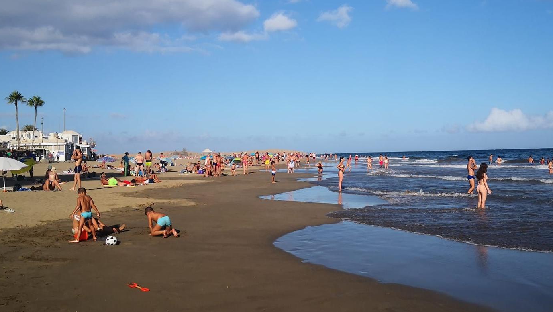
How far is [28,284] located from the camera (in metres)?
7.07

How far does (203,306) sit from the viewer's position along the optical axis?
6.19 metres

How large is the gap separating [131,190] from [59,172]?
19.3 meters

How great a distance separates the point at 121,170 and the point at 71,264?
33382 mm

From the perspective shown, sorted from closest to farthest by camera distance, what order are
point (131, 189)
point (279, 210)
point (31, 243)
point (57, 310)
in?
point (57, 310) < point (31, 243) < point (279, 210) < point (131, 189)

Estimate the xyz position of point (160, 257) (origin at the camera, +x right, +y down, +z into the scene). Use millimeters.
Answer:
(-2257, 1975, 9030)

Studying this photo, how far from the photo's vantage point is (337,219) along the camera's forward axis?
14622 millimetres

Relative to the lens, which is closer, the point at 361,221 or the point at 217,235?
the point at 217,235

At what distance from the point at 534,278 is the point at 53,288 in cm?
778

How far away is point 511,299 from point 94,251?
7.73 metres

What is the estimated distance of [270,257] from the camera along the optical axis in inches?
362

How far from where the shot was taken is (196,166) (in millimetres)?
42238

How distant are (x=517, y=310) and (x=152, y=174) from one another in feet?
105

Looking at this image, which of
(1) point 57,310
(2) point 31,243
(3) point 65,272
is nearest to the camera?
(1) point 57,310

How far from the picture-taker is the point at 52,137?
75.5 metres

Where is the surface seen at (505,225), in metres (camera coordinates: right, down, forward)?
(6.63, 2.03, 12.53)

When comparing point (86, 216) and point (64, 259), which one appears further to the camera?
point (86, 216)

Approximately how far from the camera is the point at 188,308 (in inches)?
241

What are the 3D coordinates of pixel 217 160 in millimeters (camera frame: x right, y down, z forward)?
(-4801, 369, 37372)

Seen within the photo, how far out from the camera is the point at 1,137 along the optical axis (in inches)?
2870

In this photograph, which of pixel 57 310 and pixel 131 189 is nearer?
pixel 57 310

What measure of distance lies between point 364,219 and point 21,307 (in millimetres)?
10405

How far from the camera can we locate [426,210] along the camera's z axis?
16.2 metres
